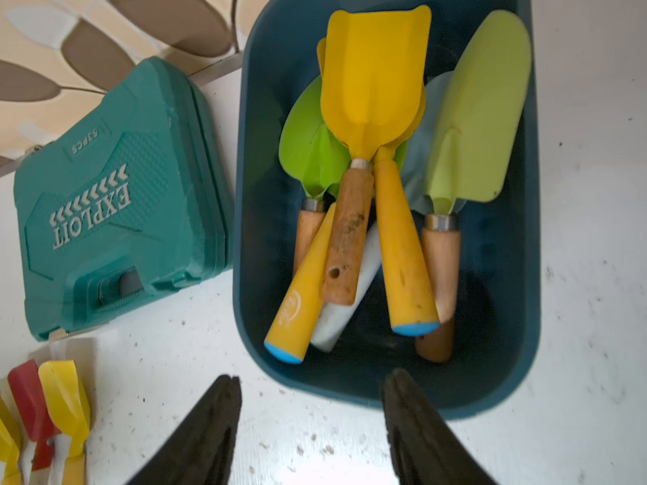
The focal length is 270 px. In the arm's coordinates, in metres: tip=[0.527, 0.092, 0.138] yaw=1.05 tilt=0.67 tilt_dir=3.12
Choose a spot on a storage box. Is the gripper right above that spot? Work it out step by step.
Storage box: at (502, 270)
Going straight down, the gripper lands at: (364, 324)
Gap right in the image ~ 0.082 m
Gap up in the image ~ 0.039 m
Image right, in the arm's axes = (cos(yaw), sin(yaw)) = (cos(1.05), sin(1.05)) = (0.498, 0.867)
Image up, in the arm's axes = (-sin(yaw), cos(yaw)) = (-0.867, 0.498)
Move = gap right * image right + gap up * image up = 0.082 * (0.498, 0.867) + 0.039 * (-0.867, 0.498) = (0.007, 0.091) m
Target = tip + move = (0.527, 0.092) + (0.007, 0.091) = (0.534, 0.183) m
Distance to move = sqrt(0.007**2 + 0.091**2) = 0.091 m
Lined up (within 0.02 m)? 0.091 >= 0.02, so no
